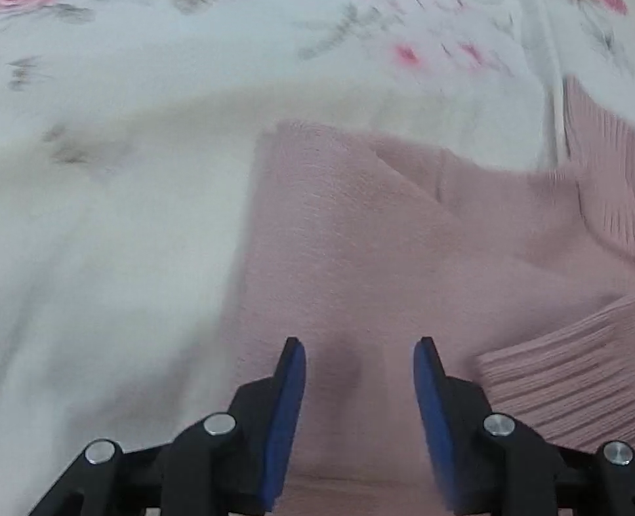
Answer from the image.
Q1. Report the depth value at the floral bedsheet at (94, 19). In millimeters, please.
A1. 201mm

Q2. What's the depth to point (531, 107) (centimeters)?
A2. 25.1cm

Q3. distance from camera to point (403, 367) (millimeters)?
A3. 151mm

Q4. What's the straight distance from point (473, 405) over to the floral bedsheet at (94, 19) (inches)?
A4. 11.5in

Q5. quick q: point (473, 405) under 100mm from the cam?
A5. yes

